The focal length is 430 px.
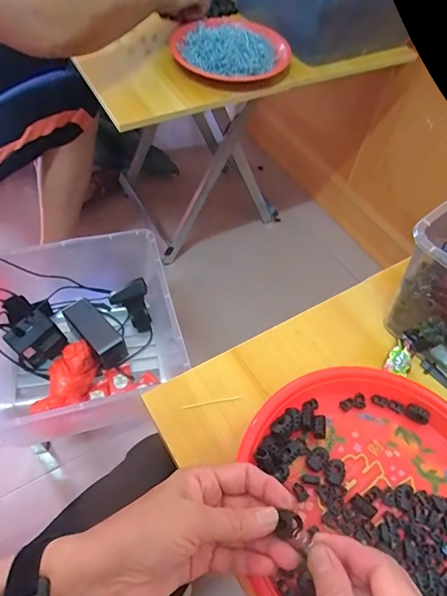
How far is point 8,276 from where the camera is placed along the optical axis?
2.359 ft

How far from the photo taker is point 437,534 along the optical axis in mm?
361

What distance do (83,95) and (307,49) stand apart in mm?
478

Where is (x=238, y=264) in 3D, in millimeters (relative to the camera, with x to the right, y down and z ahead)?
(45, -104, 1323)

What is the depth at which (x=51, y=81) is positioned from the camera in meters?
0.83

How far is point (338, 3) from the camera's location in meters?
0.72

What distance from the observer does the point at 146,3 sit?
655 mm

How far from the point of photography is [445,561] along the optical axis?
34.9cm

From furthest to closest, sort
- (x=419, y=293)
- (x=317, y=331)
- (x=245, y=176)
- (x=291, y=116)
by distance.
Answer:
1. (x=291, y=116)
2. (x=245, y=176)
3. (x=317, y=331)
4. (x=419, y=293)

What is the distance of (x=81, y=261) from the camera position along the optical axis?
2.480 ft

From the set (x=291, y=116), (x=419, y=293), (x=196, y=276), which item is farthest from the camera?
(x=291, y=116)

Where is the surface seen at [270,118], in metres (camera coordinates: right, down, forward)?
(0.158, -0.594, 1.430)

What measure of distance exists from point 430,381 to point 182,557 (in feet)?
1.06

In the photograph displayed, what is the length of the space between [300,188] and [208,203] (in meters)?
0.38

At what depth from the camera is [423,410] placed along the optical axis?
425 mm

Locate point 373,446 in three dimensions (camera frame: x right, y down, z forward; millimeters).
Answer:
(141, 139, 405)

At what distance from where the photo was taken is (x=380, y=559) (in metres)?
0.24

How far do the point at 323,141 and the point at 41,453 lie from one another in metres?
1.28

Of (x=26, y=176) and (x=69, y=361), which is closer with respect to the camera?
(x=69, y=361)

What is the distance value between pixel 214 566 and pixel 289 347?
23.1cm

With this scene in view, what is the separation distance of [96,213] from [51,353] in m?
0.65

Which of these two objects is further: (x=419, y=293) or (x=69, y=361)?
(x=69, y=361)

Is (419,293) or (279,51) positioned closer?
(419,293)
